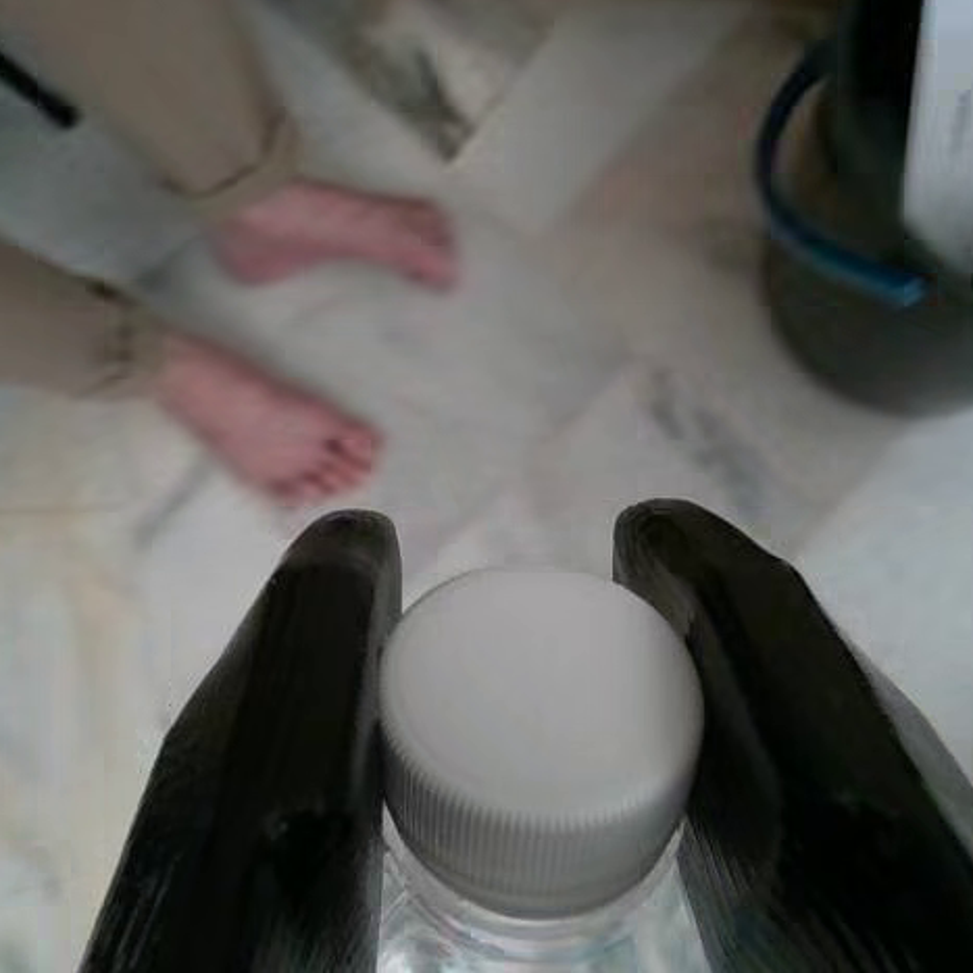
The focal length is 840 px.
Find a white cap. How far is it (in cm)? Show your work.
Location: (542, 692)
Endpoints: (541, 571), (541, 915)
Size in pixels = 915 - 571 = 344 px
Actual size ≈ 3.0 cm
Depth = focal length · actual size / size in pixels = 840 · 3.0 / 344 = 7.3 cm
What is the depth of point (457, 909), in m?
0.072
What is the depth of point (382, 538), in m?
0.084
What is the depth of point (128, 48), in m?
0.447
